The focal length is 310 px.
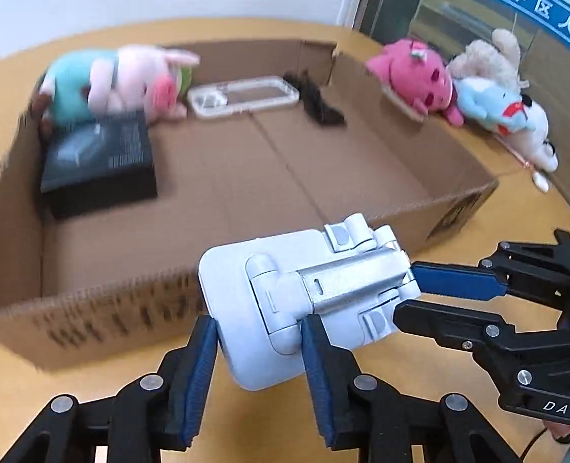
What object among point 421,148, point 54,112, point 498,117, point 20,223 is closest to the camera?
point 20,223

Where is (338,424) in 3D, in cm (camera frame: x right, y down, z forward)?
(1.4, 4.8, 6.6)

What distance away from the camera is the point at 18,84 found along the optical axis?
0.384 meters

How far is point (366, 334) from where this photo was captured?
14.3 cm

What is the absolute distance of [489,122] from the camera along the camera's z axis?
1.649 ft

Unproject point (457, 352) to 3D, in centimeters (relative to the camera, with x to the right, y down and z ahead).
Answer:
(16.0, 10.8, 23.9)

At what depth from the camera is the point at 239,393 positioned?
18.9 cm

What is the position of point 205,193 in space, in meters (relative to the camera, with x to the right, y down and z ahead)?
(-0.074, -0.036, 0.284)

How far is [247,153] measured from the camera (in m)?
0.334

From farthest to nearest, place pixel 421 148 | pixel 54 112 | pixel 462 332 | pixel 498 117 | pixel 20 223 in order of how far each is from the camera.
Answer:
pixel 498 117, pixel 421 148, pixel 54 112, pixel 20 223, pixel 462 332

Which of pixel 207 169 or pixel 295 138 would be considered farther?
pixel 295 138

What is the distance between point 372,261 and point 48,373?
0.750ft

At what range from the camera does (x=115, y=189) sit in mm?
233

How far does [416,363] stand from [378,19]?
1.164m

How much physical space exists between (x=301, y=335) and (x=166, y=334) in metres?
0.113

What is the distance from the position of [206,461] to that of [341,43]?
0.942 m

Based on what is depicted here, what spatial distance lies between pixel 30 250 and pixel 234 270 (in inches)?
7.27

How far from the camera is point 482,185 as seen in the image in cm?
29.7

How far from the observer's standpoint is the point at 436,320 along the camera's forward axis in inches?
4.98

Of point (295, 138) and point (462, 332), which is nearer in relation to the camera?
point (462, 332)

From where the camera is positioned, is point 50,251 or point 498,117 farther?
point 498,117

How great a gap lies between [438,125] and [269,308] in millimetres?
332

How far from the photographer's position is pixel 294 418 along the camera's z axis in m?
0.185
